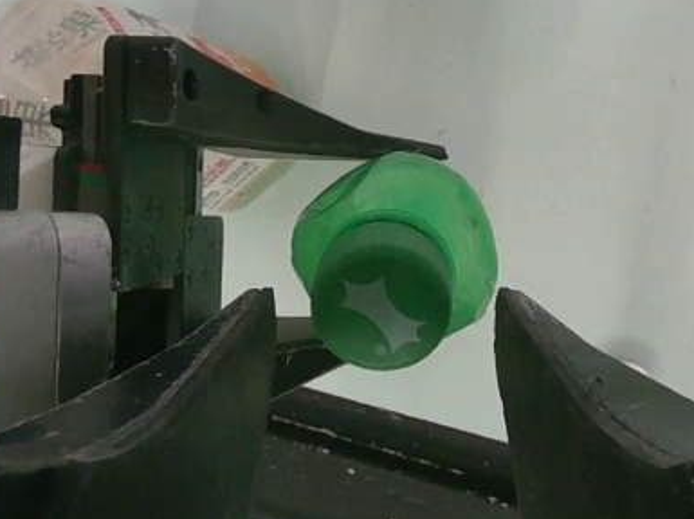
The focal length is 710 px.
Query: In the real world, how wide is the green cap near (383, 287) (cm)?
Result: 2.9
